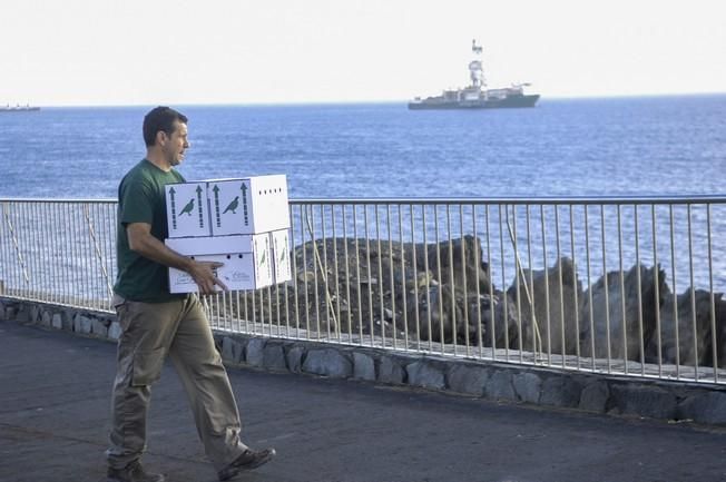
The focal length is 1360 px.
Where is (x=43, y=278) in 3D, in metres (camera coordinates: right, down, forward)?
(-3.35, 0.40, 14.31)

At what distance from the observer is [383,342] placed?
10.5 m

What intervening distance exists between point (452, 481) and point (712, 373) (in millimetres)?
2285

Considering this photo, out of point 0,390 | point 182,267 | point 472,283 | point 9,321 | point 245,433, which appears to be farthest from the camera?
point 472,283

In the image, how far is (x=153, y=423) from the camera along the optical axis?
9.04m

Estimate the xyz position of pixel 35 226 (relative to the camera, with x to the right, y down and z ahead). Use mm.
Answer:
(-3394, -150, 14109)

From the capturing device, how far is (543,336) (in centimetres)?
1330

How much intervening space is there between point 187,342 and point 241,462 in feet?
2.34

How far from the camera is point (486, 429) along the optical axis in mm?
8508

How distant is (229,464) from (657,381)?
9.58ft

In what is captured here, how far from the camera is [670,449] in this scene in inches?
305

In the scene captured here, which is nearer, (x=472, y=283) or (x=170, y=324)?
(x=170, y=324)

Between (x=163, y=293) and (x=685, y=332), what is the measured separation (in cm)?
1070

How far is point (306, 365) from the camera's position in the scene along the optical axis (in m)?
10.8

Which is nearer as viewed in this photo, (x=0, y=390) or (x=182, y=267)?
(x=182, y=267)

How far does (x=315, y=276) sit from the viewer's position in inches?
440

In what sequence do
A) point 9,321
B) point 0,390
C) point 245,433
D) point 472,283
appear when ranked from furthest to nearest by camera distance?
1. point 472,283
2. point 9,321
3. point 0,390
4. point 245,433

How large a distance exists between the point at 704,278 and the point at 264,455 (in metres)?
26.0

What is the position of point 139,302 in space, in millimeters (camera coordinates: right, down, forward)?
(-1186, 325, 7242)

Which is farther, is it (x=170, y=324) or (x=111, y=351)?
(x=111, y=351)

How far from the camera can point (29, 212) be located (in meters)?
14.2

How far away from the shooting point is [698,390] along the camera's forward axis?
8406mm
